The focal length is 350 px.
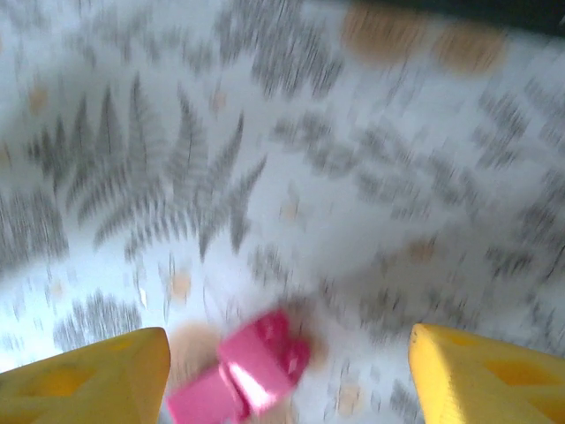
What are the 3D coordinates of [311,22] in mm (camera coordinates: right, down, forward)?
(14, -100, 181)

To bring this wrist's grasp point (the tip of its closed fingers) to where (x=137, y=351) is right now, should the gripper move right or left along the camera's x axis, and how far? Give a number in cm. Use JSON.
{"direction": "left", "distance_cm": 3.4}

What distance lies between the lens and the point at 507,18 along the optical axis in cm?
12.9

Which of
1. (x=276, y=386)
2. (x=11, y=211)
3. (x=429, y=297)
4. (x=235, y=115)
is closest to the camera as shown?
(x=276, y=386)

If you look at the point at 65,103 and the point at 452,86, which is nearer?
the point at 452,86

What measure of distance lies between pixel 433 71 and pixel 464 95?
0.74 inches

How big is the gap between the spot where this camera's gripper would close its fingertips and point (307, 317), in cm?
7.3

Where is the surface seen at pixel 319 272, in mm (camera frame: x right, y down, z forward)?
(16, 29, 165)

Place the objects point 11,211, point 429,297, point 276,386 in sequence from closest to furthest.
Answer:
1. point 276,386
2. point 429,297
3. point 11,211

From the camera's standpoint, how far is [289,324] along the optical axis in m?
0.16

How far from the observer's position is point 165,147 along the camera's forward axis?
19.2 centimetres

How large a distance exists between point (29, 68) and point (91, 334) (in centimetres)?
17.5

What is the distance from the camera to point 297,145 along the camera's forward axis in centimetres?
17.5

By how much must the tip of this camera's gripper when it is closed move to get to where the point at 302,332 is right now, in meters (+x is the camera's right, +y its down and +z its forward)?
(0.007, 0.022, 0.070)

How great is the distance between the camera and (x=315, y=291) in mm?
164

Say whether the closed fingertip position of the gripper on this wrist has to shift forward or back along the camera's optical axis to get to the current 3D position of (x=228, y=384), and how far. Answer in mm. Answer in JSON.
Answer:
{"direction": "forward", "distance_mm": 44}

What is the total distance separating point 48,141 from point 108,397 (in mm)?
202

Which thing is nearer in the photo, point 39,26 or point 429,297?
point 429,297

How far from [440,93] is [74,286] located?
0.22 meters

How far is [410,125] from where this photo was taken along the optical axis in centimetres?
16.3

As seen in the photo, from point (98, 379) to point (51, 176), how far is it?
0.610 ft

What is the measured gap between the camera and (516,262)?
0.15 meters

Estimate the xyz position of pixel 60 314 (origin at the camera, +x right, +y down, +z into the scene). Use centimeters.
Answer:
(-12.9, 5.8, 19.5)

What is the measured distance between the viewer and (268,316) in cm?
15.9

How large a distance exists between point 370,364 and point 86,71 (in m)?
0.23

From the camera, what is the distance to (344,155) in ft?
0.55

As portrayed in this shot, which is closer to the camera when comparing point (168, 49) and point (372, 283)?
point (372, 283)
